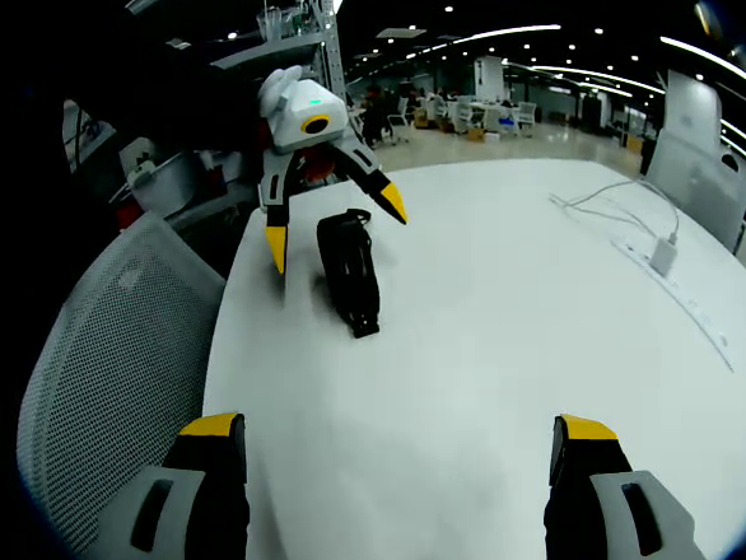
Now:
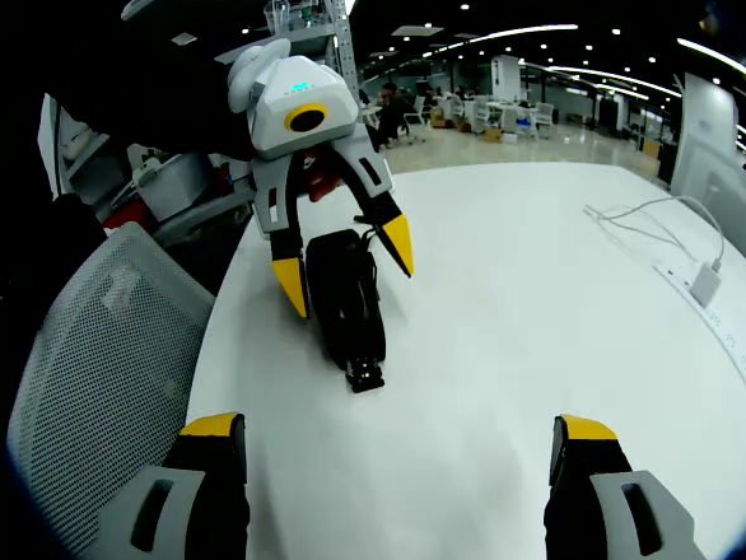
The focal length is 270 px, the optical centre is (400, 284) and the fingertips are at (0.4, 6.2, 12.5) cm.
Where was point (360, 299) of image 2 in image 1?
[360, 260]
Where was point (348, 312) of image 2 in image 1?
[351, 268]
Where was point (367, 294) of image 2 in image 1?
[365, 256]
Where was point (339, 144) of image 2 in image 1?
[335, 142]
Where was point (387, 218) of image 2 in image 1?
[382, 186]
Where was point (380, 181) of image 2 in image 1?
[371, 164]
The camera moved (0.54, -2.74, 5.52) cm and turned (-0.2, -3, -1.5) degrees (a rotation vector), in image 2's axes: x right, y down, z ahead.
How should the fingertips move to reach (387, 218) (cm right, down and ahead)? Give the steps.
Same point in image 1: (382, 186)
Lens distortion: too large to triangulate
Depth by eye ~ 20.3 cm
Right of the camera = (x - centre x) * depth / focal length = (387 - 400) * 20.3 / 270 = -1.0 cm
Down from the camera = (y - centre y) * depth / focal length = (218 - 284) * 20.3 / 270 = -5.0 cm
From the fingertips = (right, down, depth) - fingertips = (-1.0, -5.0, 20.3) - (0.4, 6.2, 12.5) = (-1.4, -11.2, 7.8) cm
Between the fingers? no
